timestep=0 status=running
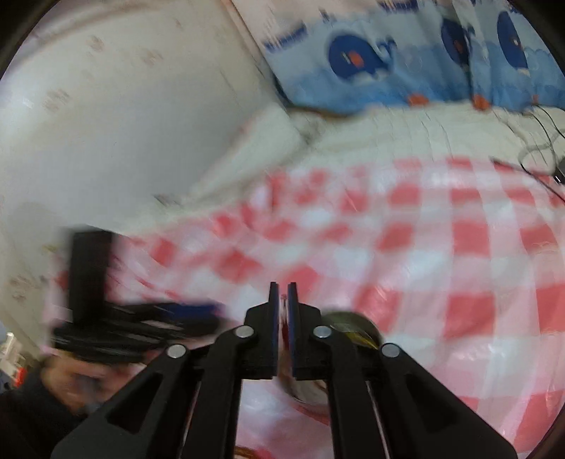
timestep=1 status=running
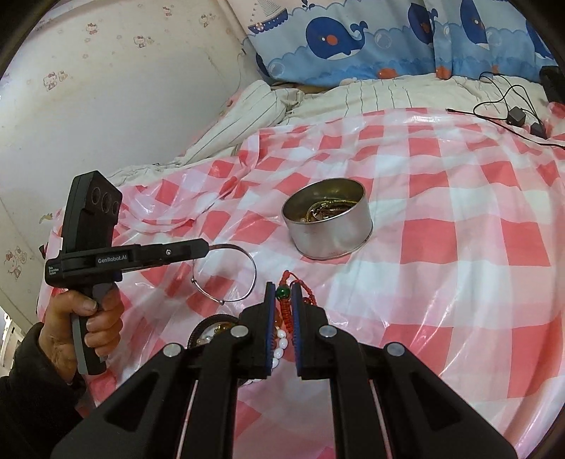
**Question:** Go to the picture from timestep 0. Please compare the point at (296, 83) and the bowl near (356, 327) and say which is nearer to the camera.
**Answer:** Checking the point at (296, 83) against the bowl near (356, 327), the one with less depth is the bowl near (356, 327).

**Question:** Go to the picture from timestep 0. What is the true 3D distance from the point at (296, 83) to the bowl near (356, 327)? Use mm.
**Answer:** Going straight from the point at (296, 83) to the bowl near (356, 327) covers 931 mm.

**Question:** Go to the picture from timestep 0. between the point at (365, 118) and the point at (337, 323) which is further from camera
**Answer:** Seen from the camera, of the point at (365, 118) and the point at (337, 323) the further one is the point at (365, 118).

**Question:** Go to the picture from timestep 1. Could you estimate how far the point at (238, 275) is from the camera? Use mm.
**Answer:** The point at (238, 275) appears at a camera distance of 246 mm.

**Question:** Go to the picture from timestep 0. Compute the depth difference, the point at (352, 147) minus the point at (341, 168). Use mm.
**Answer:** The distance from the camera to the point at (352, 147) exceeds that to the point at (341, 168) by 114 mm.

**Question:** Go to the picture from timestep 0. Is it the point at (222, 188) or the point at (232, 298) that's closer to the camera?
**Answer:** Checking the point at (222, 188) against the point at (232, 298), the one with less depth is the point at (232, 298).

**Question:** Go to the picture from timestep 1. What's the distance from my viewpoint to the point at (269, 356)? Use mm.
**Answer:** The camera sees the point at (269, 356) at a depth of 69 mm.

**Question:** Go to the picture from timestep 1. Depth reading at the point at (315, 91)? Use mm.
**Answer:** In camera coordinates, the point at (315, 91) has a depth of 835 mm.

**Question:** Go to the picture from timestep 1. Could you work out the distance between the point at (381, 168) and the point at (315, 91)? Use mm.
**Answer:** The Euclidean distance from the point at (381, 168) to the point at (315, 91) measures 773 mm.

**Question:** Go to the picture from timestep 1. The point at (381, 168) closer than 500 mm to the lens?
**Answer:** Yes

